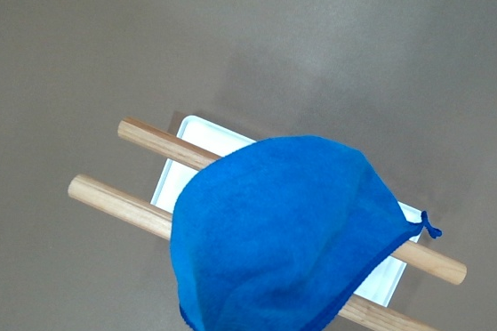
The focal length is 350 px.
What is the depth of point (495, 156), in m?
0.31
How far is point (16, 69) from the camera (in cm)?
33.2
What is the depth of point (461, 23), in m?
0.30
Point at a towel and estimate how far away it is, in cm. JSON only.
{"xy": [281, 226], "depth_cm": 13.4}
